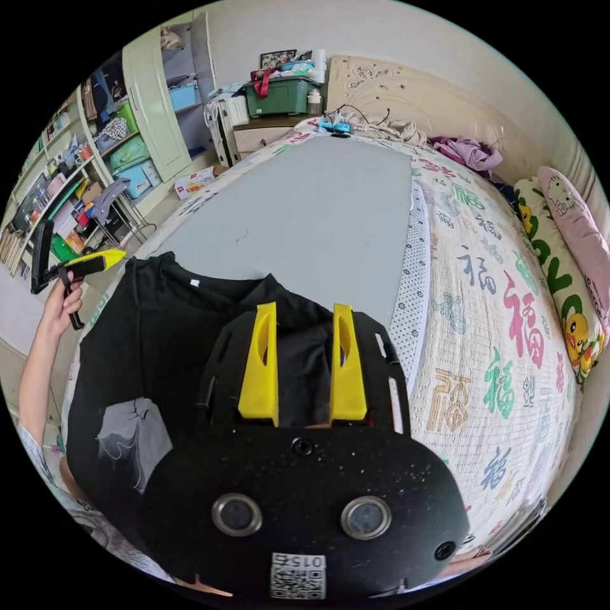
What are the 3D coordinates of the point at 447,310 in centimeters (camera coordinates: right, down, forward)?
(33.9, 0.1, 33.6)

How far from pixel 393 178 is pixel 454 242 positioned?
1.305 feet

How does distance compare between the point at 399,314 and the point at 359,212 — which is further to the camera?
the point at 359,212

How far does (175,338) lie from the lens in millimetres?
312

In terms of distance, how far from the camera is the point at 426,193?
22.65 inches

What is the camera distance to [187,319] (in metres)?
0.330

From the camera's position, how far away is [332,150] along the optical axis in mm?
755

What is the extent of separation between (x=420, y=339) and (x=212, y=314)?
42.1 cm

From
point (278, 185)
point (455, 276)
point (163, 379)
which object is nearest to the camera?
point (163, 379)

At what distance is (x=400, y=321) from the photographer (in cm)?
32.8

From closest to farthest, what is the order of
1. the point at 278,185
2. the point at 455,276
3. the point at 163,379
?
the point at 163,379
the point at 455,276
the point at 278,185

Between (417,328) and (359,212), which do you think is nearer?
(417,328)

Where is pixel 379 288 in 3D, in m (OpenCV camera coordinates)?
(0.165, -0.045, 0.360)

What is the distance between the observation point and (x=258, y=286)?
340mm

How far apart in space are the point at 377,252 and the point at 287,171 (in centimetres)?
55.2

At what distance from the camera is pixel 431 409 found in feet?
0.834

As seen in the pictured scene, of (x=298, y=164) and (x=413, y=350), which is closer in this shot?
(x=413, y=350)

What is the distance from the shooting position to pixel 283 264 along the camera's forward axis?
15.49 inches

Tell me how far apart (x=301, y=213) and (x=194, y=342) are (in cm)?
43.6

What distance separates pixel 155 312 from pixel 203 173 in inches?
94.76

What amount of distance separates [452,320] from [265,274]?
441mm

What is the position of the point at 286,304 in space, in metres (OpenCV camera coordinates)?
(-0.026, -0.010, 0.326)

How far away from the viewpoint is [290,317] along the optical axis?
0.318 metres
